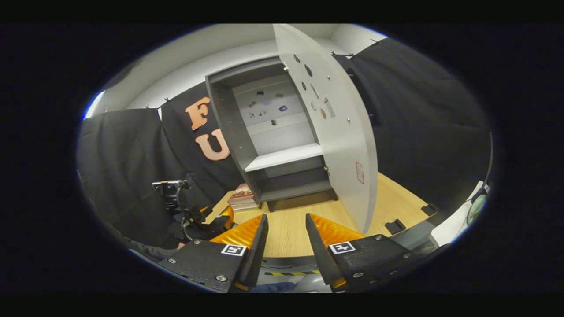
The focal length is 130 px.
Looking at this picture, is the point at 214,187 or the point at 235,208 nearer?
the point at 235,208

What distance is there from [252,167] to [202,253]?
2.085 feet

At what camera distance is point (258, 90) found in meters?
0.774

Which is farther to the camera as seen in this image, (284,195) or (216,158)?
(216,158)

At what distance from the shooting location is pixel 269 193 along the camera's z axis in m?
0.821

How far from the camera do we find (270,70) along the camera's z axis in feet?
1.888

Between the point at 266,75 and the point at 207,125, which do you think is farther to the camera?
the point at 207,125

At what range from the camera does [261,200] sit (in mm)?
762

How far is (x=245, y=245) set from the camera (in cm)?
8.2

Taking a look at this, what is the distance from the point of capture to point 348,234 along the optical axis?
0.093 meters

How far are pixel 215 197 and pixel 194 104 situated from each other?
1.096 meters

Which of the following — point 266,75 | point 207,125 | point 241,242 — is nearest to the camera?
point 241,242

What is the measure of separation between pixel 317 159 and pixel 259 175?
466 millimetres

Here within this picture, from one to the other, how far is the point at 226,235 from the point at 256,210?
77.5 centimetres

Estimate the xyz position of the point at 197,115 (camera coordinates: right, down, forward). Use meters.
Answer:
(-0.761, -0.547, 0.898)

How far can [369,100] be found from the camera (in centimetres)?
79.9

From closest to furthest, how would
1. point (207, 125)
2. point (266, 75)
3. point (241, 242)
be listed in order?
point (241, 242) → point (266, 75) → point (207, 125)

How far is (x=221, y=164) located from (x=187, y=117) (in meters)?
0.623

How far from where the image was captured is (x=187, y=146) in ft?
3.051

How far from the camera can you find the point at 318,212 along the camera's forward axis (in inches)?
25.24

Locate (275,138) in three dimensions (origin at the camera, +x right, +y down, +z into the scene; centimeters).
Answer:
(-5.2, -24.6, 94.4)

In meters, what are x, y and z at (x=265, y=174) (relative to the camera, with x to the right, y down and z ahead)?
(-0.128, 0.045, 1.044)

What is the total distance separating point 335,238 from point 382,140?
1.270m
